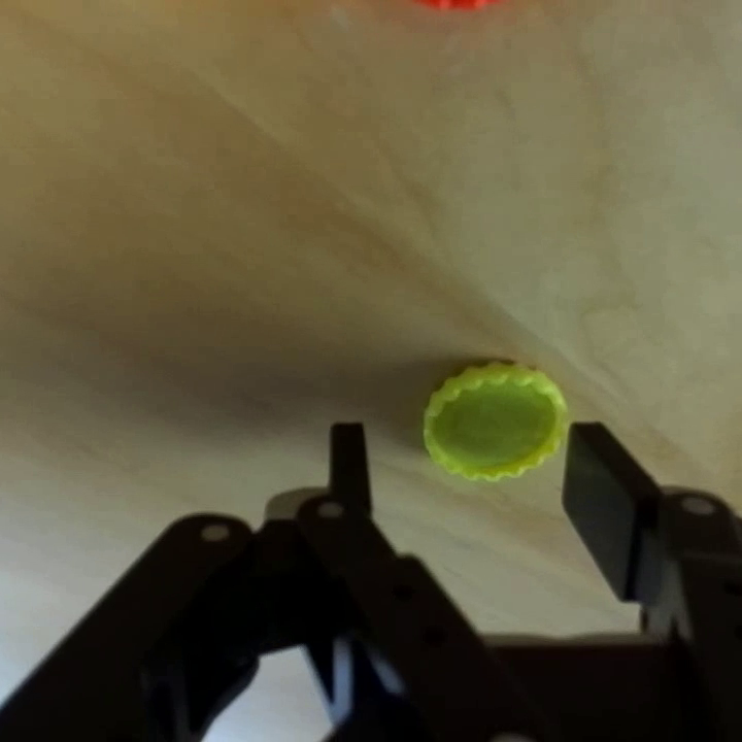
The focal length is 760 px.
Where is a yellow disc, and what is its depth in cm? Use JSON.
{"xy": [497, 410], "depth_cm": 16.6}
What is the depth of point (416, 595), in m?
0.095
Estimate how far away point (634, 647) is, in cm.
9.5
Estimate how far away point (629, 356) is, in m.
0.164
